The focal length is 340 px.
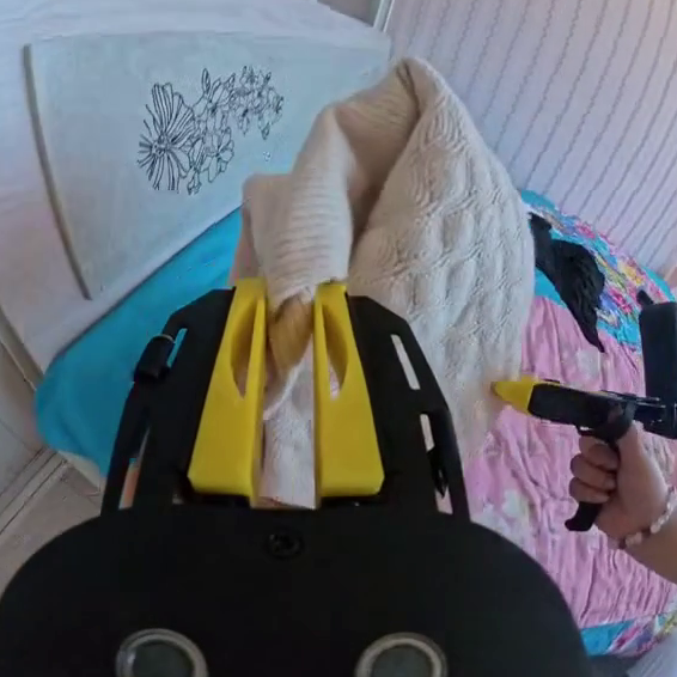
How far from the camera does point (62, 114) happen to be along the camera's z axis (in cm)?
25.5

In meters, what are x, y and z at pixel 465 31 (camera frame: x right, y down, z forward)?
(0.860, -1.794, 1.408)

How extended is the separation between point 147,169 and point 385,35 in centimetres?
190.4

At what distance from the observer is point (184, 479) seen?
0.210ft

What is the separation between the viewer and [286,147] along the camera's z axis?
2.866 ft

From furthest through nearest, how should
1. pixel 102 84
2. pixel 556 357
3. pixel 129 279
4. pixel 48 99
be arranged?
pixel 556 357
pixel 129 279
pixel 102 84
pixel 48 99

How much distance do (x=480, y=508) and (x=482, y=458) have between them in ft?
0.309

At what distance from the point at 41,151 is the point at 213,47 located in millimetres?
378

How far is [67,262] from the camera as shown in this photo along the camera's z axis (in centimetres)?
37.7

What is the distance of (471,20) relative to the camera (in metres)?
1.345

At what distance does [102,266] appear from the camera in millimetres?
444

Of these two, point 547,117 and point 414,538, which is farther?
point 547,117

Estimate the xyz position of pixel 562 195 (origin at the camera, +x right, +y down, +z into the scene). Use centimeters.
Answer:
(157.8, -89.5, 189.6)

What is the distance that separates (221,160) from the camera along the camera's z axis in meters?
0.619

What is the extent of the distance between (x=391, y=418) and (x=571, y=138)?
2490 mm

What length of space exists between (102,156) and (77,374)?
1.111 ft

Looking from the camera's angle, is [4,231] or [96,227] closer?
[4,231]

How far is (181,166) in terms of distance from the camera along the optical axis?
0.515 metres

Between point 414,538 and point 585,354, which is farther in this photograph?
point 585,354

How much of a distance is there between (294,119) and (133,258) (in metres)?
0.659

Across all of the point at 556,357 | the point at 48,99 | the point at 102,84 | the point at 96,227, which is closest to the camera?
the point at 48,99

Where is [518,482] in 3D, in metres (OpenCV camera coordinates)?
(0.341, 0.281, 0.571)

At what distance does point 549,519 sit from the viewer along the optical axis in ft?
1.763
